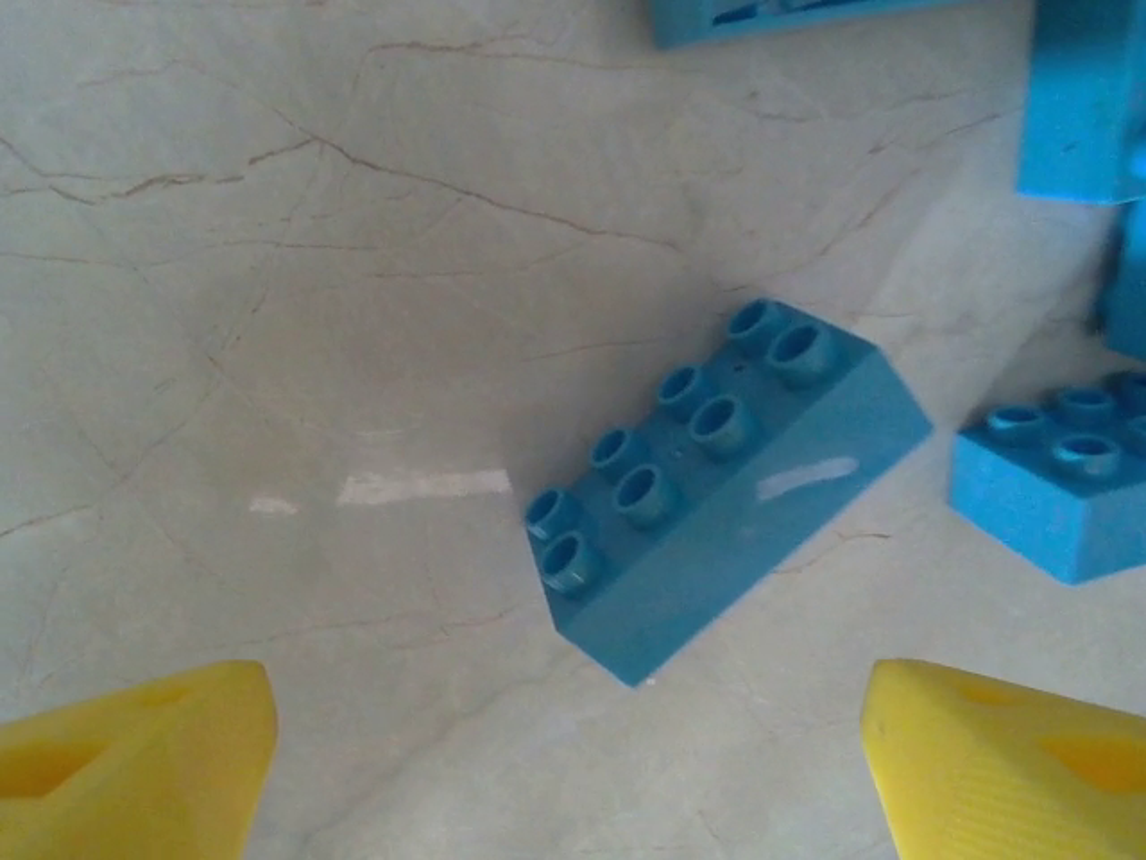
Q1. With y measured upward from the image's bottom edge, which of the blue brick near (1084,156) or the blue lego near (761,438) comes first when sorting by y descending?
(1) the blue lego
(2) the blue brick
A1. (2)

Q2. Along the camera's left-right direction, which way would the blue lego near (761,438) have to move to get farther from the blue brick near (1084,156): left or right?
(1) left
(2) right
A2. (1)

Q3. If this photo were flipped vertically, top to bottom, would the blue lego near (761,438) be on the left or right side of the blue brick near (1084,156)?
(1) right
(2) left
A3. (2)

